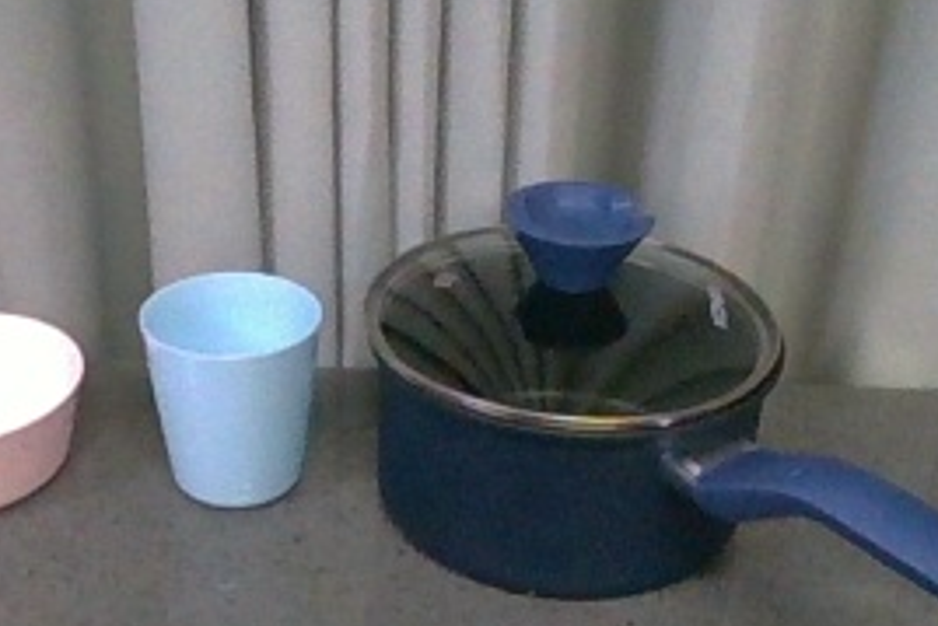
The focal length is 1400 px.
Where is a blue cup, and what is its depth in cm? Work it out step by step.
Pixel: (229, 319)
Endpoints: (231, 274), (231, 505)
Size in the image = 505 − 274 = 231 px
Actual size ≈ 10.9 cm
Depth = focal length × actual size / size in the image = 1400 × 10.9 / 231 = 66.1 cm
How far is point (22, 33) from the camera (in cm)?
63.5
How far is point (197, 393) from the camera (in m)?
0.579
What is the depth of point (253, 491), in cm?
61.0
